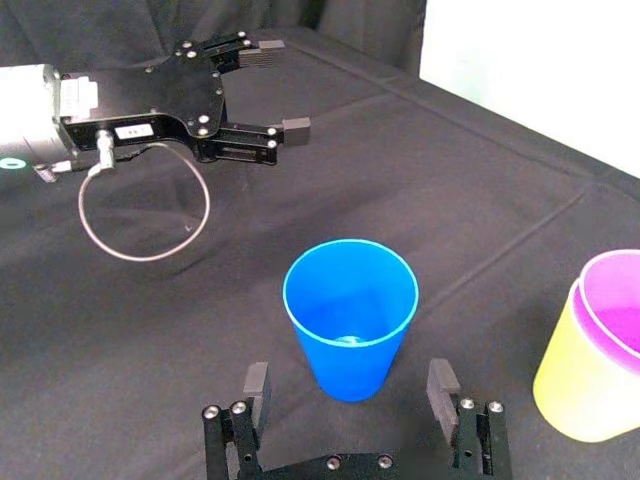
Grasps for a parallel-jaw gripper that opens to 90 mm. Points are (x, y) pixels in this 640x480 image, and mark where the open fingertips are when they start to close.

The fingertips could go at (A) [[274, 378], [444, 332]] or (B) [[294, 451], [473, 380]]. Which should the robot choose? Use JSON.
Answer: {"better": "A", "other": "misses"}

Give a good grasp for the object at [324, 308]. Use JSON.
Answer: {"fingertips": [[270, 321], [432, 322]]}

